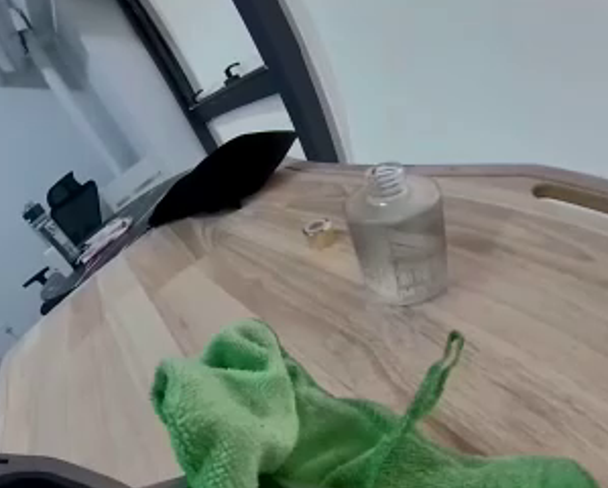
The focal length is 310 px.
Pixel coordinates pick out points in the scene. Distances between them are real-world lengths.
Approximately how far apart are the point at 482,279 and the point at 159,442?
279mm

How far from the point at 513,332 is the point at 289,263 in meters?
0.22

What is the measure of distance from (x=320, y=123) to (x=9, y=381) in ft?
3.64

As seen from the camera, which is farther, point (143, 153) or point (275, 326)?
point (143, 153)

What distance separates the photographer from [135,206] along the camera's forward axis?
3.759 ft

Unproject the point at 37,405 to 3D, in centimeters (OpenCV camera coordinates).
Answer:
(-35.7, 20.0, 27.8)

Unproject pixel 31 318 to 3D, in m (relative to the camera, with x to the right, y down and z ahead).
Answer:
(-2.434, 0.533, 2.065)

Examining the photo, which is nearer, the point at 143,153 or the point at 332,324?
the point at 332,324

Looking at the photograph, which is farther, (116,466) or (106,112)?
(106,112)

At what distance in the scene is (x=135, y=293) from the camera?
424 mm

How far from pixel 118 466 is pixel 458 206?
395 millimetres

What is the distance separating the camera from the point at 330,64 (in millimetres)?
930

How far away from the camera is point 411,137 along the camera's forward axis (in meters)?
0.88

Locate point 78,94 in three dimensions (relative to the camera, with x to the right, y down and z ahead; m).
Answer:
(-1.459, -1.123, 1.772)

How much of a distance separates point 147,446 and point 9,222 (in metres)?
2.72

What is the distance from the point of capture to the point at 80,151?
6.583ft

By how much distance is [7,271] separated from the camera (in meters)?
1.86

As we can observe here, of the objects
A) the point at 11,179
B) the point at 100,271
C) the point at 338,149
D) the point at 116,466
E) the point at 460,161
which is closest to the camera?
the point at 116,466

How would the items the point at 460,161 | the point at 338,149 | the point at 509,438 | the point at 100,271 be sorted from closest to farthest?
the point at 509,438 → the point at 100,271 → the point at 460,161 → the point at 338,149

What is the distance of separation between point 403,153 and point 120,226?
90.7cm

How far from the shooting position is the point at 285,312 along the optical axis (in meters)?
0.27

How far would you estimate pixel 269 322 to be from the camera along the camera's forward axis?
263mm

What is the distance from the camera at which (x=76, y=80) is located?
1.75m
